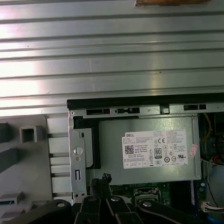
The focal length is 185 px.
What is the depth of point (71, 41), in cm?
37.6
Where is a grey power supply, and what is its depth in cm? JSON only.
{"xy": [149, 149], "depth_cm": 21.6}
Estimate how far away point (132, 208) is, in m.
0.099
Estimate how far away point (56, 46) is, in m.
0.375
